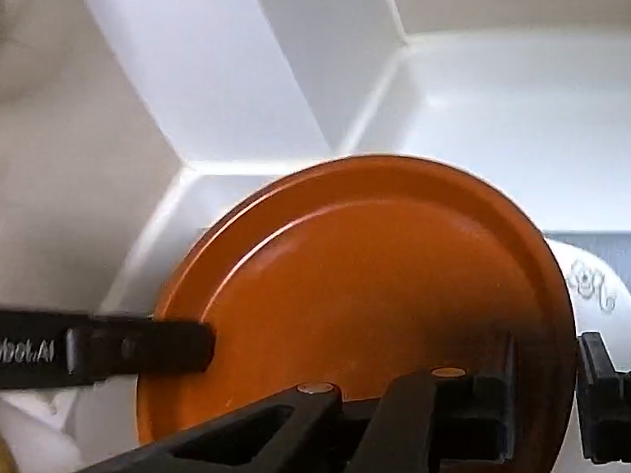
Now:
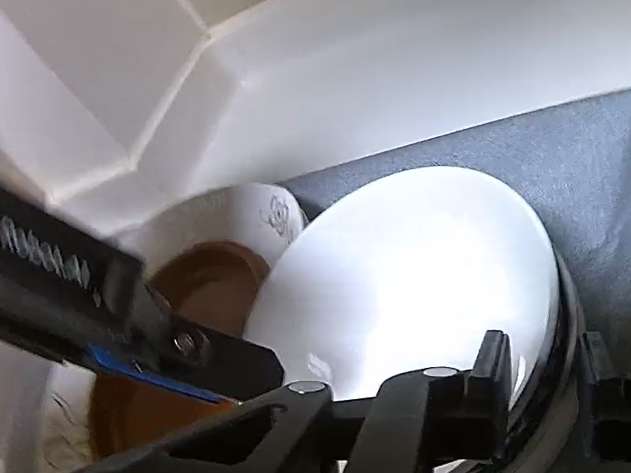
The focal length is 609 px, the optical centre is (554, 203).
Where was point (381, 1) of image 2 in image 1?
[610, 69]
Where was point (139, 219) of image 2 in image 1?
hidden
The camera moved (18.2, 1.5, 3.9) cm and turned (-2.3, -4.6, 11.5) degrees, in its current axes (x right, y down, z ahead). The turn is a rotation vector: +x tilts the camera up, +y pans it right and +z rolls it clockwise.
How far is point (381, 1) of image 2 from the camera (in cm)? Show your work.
In image 1: (610, 69)
Lens distortion: too large to triangulate
Estimated depth ≈ 41.2 cm
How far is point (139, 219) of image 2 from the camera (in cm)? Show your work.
In image 1: hidden, so can't triangulate
Estimated depth ≈ 38.3 cm
